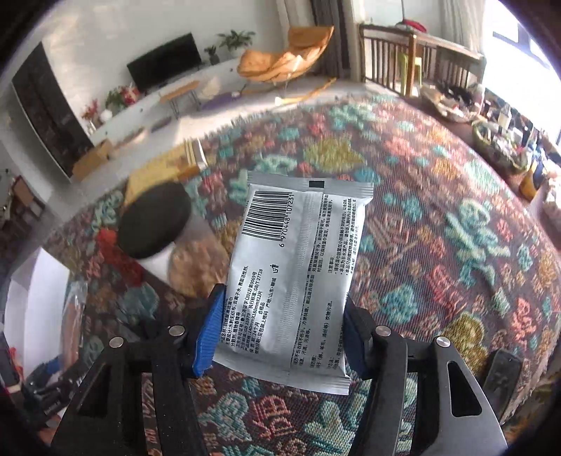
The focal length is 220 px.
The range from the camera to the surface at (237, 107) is 1780 mm.
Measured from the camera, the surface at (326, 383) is 85 mm away.
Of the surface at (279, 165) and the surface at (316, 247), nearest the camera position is the surface at (316, 247).
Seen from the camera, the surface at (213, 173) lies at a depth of 384 mm.
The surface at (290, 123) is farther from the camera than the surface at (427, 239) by 209 mm.
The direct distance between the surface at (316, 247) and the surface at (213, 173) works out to 334 mm.
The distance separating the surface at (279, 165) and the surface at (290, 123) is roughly 154 mm.
